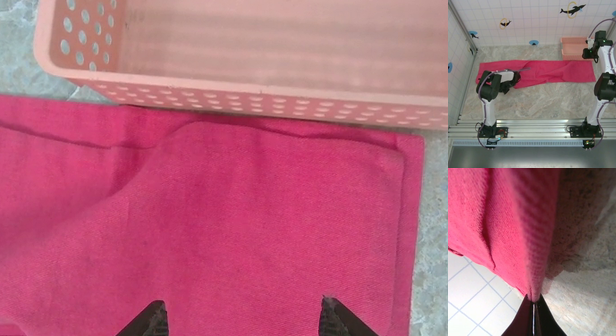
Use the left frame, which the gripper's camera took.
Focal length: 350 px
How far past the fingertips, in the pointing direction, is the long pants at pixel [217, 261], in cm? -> About 15.0 cm.
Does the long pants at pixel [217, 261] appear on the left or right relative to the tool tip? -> Left.
